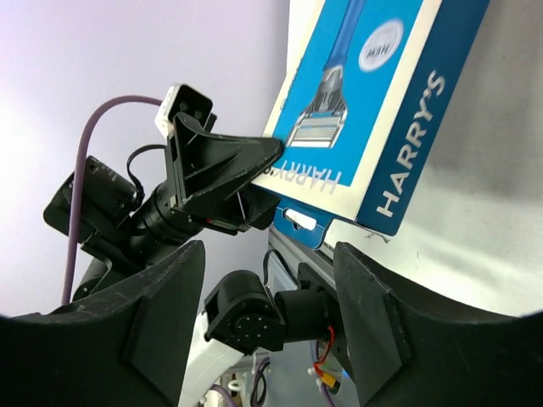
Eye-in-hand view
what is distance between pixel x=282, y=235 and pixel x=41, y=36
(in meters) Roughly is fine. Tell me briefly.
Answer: Straight line: 0.53 meters.
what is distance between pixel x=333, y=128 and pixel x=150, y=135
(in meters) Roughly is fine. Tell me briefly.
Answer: Straight line: 0.50 meters.
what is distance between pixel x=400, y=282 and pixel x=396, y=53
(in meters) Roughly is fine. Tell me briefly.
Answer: Straight line: 0.12 meters.
